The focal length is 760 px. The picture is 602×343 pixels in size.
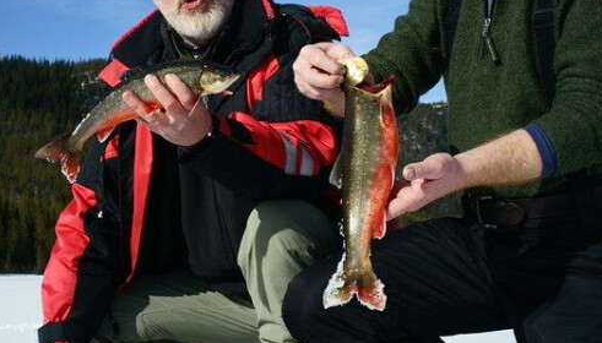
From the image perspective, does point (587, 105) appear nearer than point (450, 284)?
Yes

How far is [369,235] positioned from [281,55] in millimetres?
1472

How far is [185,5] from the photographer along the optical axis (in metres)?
3.90

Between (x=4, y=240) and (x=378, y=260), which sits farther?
(x=4, y=240)

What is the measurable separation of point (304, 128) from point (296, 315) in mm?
857

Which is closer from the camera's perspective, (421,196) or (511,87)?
(421,196)

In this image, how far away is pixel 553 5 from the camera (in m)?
3.07

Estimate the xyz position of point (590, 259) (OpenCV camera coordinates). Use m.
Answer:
(1.17, 0.35, 3.15)

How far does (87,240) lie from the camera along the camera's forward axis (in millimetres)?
3685

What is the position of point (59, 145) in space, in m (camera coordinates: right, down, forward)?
(-1.14, -0.12, 3.49)

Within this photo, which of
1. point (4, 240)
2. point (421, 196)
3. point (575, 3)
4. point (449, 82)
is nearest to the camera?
point (421, 196)

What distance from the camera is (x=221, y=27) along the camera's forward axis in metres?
3.95

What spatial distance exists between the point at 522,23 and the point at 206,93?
52.3 inches

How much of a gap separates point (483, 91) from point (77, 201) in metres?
2.03

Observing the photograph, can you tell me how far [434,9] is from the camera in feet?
11.9

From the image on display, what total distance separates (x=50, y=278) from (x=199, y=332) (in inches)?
31.8

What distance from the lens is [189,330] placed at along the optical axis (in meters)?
3.88

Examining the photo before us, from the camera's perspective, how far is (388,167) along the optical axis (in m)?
2.42

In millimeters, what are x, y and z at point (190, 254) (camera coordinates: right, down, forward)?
(-563, 421, 3821)

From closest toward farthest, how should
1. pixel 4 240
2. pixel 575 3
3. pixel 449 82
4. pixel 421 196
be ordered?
1. pixel 421 196
2. pixel 575 3
3. pixel 449 82
4. pixel 4 240

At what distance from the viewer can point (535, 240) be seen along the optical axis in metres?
3.22

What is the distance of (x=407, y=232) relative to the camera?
11.6 ft

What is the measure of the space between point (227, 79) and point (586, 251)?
5.31 feet
